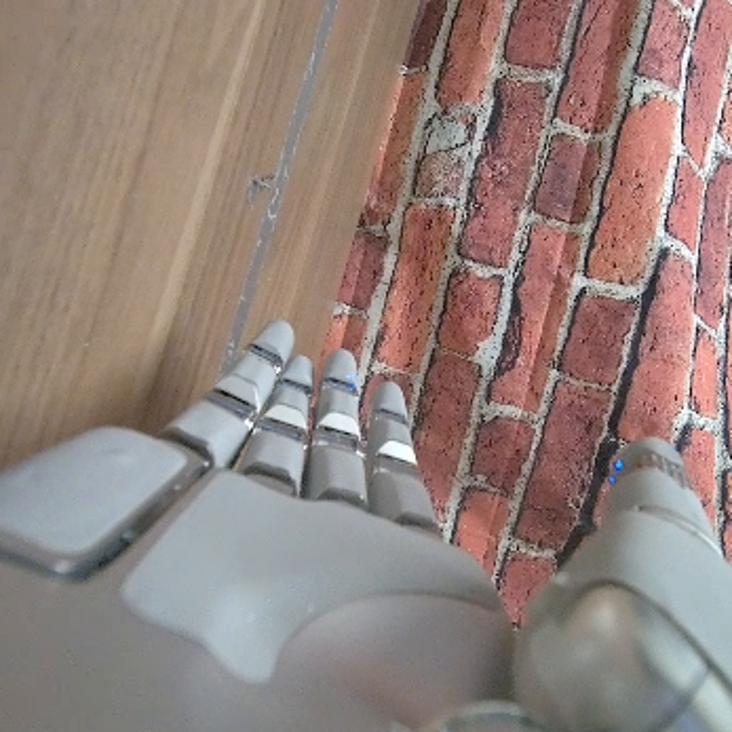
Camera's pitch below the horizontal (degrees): 6
